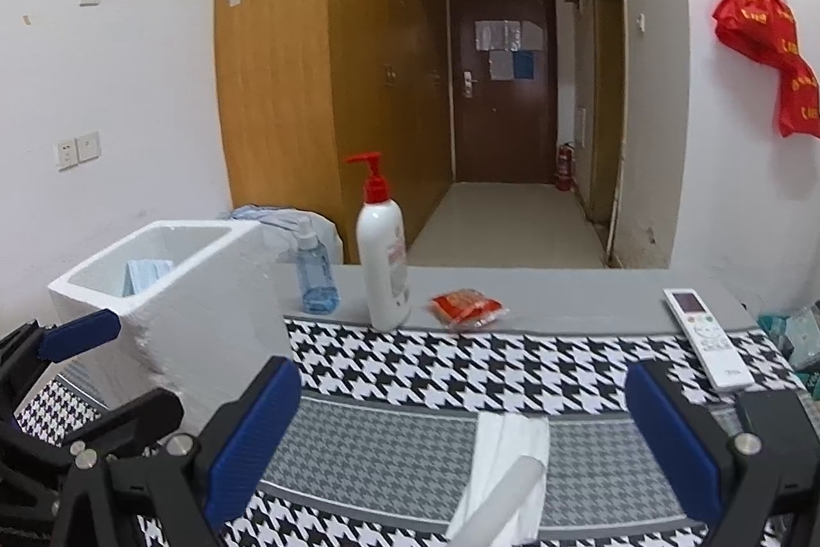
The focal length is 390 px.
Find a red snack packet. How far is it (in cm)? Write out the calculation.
Pixel: (468, 308)
Endpoints: (433, 314), (502, 303)
Apparent size = √((502 − 433)² + (314 − 303)²) = 70 px
True size ≈ 8.4 cm
Distance = focal length × true size / apparent size = 390 × 8.4 / 70 = 46.8 cm
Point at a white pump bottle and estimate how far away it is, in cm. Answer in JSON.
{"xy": [385, 260], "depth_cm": 40.8}
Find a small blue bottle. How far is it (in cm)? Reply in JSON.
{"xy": [316, 276], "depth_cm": 46.4}
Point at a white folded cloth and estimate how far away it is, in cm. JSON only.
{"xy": [498, 446], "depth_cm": 27.3}
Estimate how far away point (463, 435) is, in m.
0.30
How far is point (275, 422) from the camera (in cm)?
8.8
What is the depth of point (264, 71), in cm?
132.5
